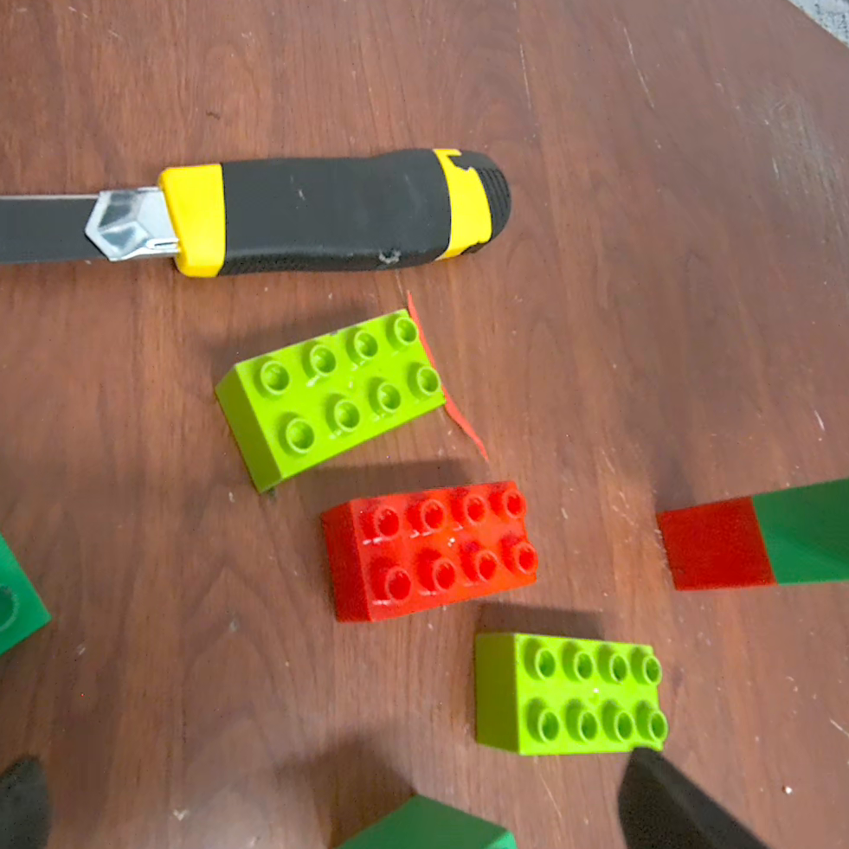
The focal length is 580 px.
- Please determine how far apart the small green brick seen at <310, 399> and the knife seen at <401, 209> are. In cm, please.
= 7.8
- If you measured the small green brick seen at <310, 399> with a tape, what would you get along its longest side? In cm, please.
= 6.5
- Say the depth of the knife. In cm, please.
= 19.8
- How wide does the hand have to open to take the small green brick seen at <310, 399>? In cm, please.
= 3.0
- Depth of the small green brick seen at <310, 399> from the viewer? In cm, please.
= 16.1
